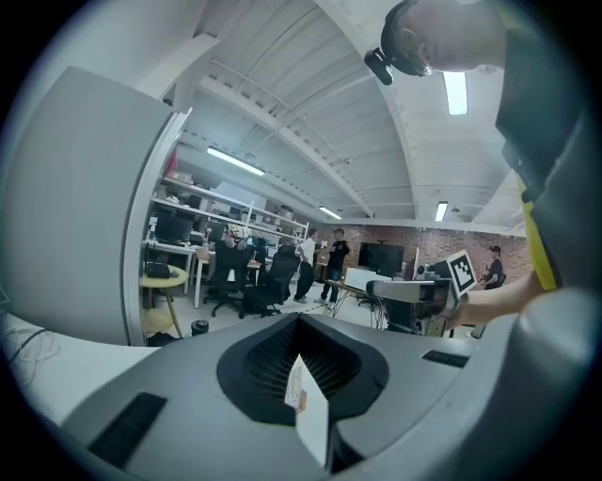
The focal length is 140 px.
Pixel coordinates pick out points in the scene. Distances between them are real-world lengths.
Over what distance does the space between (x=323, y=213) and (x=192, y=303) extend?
476.6 cm

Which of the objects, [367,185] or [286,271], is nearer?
[286,271]

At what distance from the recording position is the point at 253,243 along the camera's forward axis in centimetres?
260.5

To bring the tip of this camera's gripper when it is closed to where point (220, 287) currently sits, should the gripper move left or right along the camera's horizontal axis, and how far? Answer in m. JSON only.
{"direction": "left", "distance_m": 1.075}

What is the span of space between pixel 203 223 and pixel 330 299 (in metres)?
3.205

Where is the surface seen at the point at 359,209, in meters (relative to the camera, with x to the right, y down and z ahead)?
(2.021, -1.071, 4.635)

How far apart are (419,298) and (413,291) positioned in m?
0.014

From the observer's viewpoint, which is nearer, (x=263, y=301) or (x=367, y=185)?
(x=263, y=301)

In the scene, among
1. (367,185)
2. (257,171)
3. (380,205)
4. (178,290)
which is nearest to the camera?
(178,290)

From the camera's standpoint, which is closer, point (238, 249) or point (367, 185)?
point (238, 249)

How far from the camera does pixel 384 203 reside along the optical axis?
3.753m

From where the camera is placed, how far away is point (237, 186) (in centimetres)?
363.4

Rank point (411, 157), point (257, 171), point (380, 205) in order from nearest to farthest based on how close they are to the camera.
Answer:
point (411, 157) → point (257, 171) → point (380, 205)

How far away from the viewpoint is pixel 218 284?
1.702m

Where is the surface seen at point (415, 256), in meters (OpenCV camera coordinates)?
(3.205, 0.422, 3.366)

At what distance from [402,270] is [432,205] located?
6.534ft

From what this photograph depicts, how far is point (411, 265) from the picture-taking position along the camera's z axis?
3590 millimetres

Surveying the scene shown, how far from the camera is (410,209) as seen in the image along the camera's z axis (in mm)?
3630

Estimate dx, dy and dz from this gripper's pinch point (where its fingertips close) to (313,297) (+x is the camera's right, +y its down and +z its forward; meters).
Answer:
(0.315, 1.378, 3.348)

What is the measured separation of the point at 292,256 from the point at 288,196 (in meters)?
2.851

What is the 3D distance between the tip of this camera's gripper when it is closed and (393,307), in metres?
0.197

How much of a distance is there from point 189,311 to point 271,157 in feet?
10.397

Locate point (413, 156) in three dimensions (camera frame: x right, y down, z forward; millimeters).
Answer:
(1824, -1378, 1755)

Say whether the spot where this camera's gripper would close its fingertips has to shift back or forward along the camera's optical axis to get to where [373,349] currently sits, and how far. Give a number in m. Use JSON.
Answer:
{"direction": "back", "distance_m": 0.060}

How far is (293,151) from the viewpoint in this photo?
249.8 cm

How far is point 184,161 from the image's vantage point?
2.374 meters

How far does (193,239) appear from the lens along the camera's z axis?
2646mm
